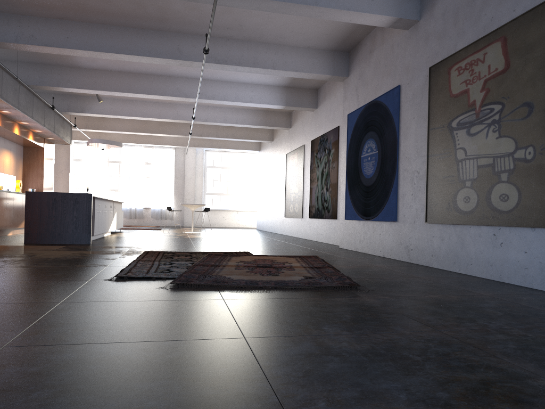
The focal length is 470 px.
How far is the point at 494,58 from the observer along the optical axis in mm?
5093

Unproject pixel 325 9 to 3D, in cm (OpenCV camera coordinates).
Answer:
(45, -281, 645)

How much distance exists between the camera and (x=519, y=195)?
468 cm

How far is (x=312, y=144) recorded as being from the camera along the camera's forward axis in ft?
41.7

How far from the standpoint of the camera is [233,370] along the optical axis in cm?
190

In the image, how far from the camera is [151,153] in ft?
73.6

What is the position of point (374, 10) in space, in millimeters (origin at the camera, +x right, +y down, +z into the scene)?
(1138, -2840, 6568)

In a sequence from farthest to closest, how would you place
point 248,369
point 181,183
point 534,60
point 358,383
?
point 181,183
point 534,60
point 248,369
point 358,383

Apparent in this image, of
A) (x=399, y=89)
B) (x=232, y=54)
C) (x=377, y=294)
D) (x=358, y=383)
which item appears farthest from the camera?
(x=232, y=54)

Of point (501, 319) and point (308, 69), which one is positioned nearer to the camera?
point (501, 319)

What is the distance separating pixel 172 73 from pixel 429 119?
7.10 meters

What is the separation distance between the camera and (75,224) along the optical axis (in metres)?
8.85

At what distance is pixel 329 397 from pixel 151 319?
1.48 metres

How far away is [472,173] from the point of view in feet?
17.8

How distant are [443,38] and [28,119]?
9416 mm

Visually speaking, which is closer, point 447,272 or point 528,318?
point 528,318

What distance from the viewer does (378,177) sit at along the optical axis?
7.97 meters

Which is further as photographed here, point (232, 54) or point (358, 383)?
point (232, 54)

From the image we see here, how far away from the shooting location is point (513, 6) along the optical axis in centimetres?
484

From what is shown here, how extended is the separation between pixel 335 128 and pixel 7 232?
8060 mm

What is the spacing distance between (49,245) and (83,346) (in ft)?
23.2

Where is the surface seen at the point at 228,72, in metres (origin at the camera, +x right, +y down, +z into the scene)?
(-1.52, -3.35, 11.10)

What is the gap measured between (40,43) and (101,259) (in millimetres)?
4482
